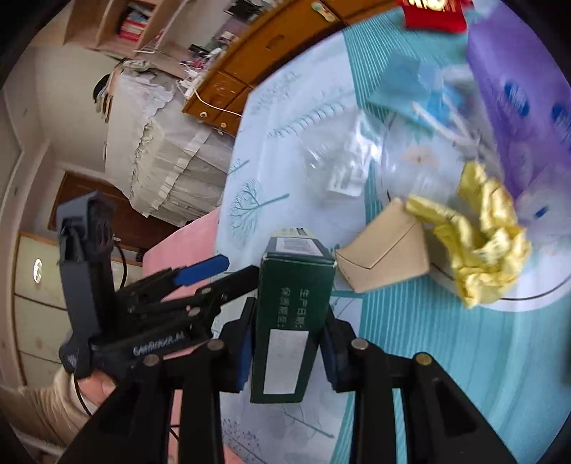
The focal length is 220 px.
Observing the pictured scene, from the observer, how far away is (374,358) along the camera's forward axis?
0.217 ft

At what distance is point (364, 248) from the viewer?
13.1 centimetres

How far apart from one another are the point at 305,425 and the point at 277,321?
144 millimetres

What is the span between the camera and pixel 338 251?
0.149 m

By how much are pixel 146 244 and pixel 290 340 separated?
3201mm

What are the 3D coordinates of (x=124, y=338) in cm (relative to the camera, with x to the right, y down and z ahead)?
(-8.9, 5.1, 8.6)

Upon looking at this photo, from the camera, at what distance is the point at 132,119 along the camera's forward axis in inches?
34.88

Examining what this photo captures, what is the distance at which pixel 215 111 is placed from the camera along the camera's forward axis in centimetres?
86.7

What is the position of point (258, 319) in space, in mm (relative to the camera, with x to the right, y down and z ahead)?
(-12, 32, 89)

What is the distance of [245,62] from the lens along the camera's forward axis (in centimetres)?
61.2

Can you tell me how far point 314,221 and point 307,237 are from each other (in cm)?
6.8

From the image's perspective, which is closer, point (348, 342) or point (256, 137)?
point (348, 342)

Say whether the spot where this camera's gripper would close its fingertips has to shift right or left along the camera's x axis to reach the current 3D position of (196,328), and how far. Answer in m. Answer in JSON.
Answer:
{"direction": "left", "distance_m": 0.052}

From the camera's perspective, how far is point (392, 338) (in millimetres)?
122

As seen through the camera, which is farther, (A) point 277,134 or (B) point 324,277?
(A) point 277,134

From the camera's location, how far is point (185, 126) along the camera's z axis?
0.966m

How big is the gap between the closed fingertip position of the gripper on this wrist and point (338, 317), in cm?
5.0

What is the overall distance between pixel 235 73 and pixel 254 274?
90.0cm

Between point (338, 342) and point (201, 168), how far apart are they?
1355 mm

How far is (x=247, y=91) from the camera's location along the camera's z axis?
0.762 m

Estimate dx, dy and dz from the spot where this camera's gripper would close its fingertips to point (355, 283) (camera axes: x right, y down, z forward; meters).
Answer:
(0.042, -0.013, 0.002)

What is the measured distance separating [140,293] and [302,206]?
172 mm

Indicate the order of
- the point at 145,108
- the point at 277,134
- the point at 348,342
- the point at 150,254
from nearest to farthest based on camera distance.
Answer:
the point at 348,342 < the point at 277,134 < the point at 145,108 < the point at 150,254

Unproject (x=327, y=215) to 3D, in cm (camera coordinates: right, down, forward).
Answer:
(3.5, -2.6, 18.3)

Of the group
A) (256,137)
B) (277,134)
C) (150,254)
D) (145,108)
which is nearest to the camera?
(277,134)

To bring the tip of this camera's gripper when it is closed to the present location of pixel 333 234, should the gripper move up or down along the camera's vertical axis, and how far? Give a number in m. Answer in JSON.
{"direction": "up", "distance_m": 0.046}

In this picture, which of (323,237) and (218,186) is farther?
(218,186)
